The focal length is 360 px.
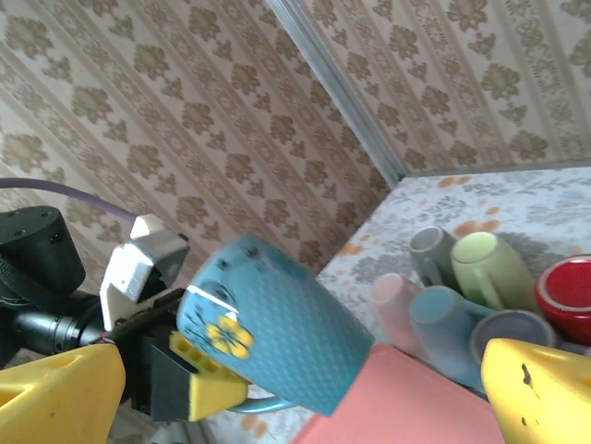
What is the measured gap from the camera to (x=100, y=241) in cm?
68.6

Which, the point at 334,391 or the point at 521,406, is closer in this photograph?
the point at 521,406

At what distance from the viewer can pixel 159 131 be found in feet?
2.37

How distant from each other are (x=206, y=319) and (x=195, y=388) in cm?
5.7

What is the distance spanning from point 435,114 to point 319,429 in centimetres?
63.6

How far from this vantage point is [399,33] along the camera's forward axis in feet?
2.25

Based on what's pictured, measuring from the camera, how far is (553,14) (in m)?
0.49

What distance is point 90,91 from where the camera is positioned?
2.170 feet

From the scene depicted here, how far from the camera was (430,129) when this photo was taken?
804 millimetres

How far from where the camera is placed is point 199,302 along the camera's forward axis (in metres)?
0.20

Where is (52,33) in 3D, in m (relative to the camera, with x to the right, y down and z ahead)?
(-0.433, -0.330, 0.627)

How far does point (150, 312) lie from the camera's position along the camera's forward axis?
0.27 m

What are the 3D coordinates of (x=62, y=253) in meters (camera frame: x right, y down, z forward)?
(-0.175, 0.024, 0.264)

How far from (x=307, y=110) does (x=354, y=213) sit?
28.7cm

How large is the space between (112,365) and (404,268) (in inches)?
24.28

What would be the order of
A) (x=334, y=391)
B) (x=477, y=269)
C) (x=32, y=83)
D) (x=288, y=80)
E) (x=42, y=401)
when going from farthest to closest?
1. (x=288, y=80)
2. (x=32, y=83)
3. (x=477, y=269)
4. (x=334, y=391)
5. (x=42, y=401)

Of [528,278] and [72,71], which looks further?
[72,71]

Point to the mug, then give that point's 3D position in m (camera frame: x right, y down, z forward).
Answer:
(277, 324), at (-0.011, 0.056, 0.199)
